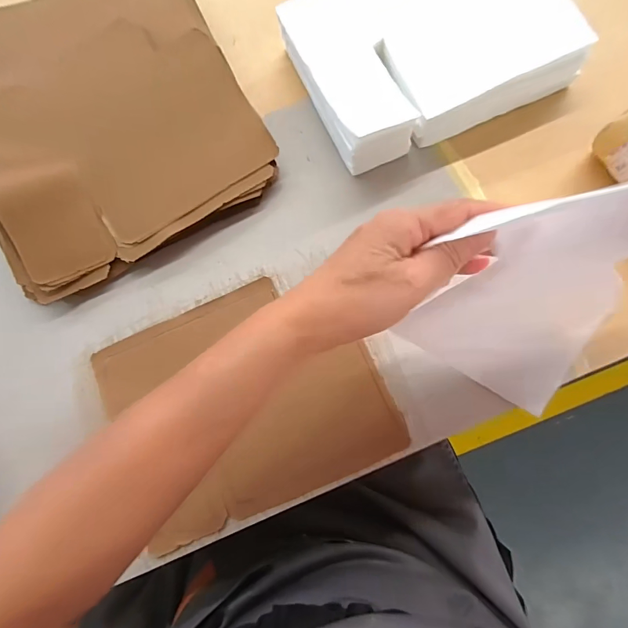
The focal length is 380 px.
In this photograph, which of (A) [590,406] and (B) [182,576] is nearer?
(B) [182,576]

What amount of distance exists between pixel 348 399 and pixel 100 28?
42.5 centimetres

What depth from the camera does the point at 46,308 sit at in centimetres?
34.8

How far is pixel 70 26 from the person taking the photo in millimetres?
375

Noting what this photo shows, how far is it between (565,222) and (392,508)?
312 mm

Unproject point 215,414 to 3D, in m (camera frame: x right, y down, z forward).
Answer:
(-0.053, 0.054, 0.194)

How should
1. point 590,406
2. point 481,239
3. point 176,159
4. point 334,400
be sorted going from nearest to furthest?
point 481,239, point 334,400, point 176,159, point 590,406

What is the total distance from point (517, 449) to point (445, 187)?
908 mm

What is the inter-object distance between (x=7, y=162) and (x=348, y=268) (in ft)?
1.075

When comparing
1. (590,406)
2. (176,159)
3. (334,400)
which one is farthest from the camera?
(590,406)

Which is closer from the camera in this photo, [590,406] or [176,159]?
[176,159]

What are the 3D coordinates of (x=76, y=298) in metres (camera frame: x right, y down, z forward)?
(-0.231, -0.014, 0.350)

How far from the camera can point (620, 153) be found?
36.4 centimetres

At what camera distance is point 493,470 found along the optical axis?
1.046 metres

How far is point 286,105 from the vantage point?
1.368 feet

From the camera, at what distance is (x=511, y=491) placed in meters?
1.021

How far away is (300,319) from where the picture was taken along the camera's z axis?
0.202 metres

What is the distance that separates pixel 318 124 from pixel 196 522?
0.397m

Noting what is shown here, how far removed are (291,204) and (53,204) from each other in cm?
22.0

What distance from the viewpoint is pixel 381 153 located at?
368mm

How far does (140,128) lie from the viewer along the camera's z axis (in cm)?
36.1

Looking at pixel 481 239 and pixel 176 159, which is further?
pixel 176 159

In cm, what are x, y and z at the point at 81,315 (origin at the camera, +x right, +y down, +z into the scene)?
(-22.7, 0.2, 35.1)
